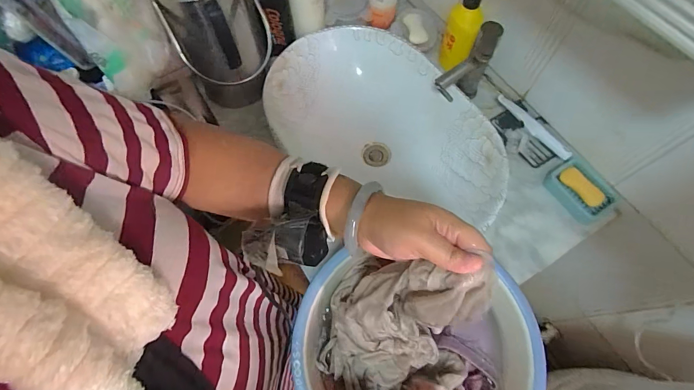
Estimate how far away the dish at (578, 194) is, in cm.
71.5
